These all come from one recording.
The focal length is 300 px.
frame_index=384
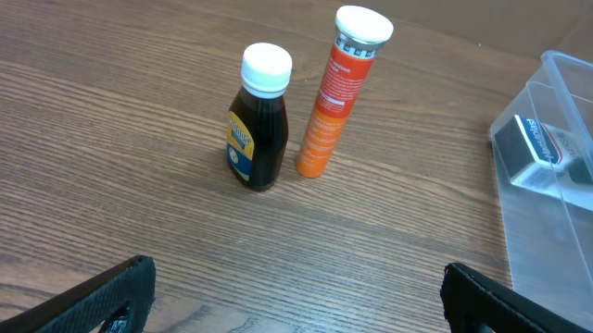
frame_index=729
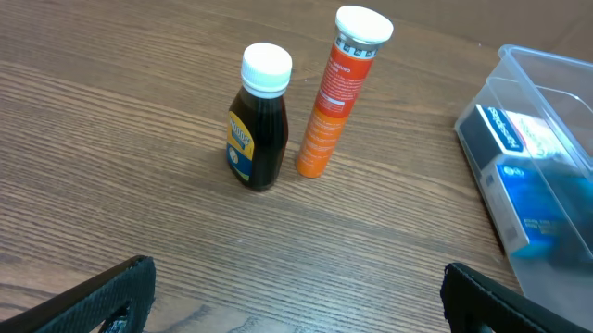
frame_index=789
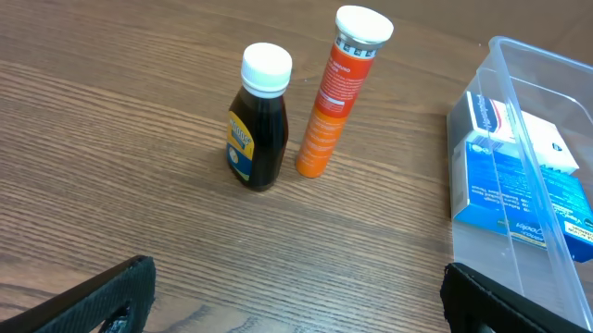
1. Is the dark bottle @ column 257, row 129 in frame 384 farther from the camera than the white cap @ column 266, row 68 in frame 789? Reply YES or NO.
YES
